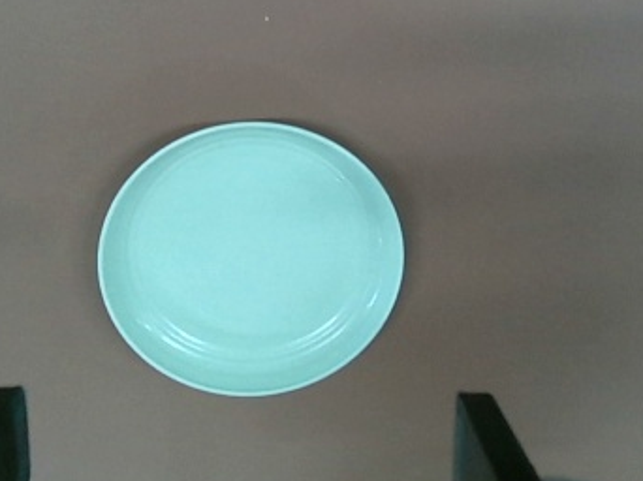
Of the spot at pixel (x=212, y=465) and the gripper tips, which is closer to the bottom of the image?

The spot at pixel (x=212, y=465)

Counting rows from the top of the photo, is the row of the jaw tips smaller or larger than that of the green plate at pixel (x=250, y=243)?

Larger

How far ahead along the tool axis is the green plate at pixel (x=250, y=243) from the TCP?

0.326 m

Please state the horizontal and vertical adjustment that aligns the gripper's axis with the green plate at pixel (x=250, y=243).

Left: 0.017 m, then down: 0.046 m

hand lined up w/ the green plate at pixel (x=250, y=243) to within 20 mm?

No

